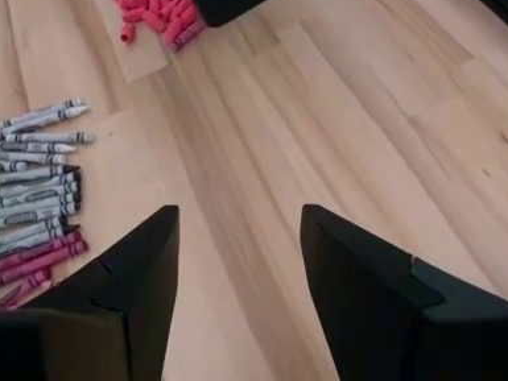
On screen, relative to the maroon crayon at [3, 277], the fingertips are higher.
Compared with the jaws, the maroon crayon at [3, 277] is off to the left.
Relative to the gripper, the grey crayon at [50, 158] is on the left.
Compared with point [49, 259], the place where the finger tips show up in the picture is higher.
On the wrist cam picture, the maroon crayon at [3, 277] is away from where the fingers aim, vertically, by 14.8 cm down.
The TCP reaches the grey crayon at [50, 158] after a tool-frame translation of 13.8 cm left, 7.9 cm down and 23.5 cm forward.
